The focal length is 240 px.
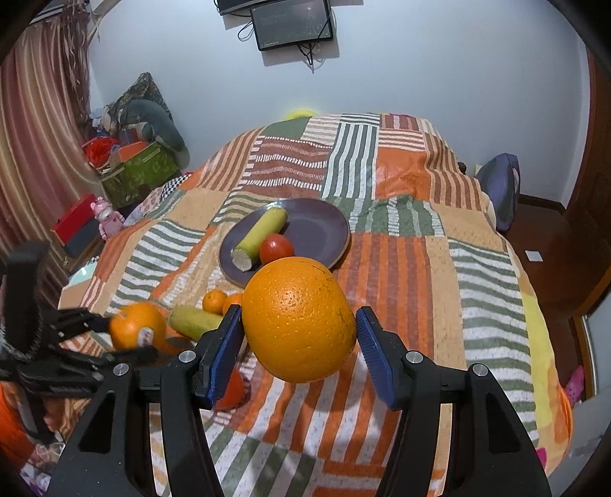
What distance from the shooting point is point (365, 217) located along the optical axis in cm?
35.7

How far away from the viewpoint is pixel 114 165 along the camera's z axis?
1099mm

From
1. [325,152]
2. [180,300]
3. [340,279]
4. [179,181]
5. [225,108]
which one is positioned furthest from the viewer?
[225,108]

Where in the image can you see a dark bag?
[500, 190]

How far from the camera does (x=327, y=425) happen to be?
0.153 m

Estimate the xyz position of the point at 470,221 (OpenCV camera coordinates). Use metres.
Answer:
(0.301, -0.056, 0.331)

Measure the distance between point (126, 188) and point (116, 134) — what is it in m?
0.439

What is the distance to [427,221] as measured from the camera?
32.4 centimetres

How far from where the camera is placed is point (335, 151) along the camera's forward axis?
1.668 ft

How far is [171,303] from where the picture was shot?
30.4 cm

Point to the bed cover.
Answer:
[401,267]

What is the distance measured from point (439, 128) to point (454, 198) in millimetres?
1037

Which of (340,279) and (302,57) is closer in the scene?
(340,279)

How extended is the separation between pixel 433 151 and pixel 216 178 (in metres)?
0.527

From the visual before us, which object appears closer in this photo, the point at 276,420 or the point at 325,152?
the point at 276,420

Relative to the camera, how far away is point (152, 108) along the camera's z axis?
1.124 m

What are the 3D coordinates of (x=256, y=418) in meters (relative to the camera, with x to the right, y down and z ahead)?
(-0.037, 0.143, 0.167)

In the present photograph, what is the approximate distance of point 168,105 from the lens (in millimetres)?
1221

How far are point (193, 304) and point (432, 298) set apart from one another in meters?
0.301
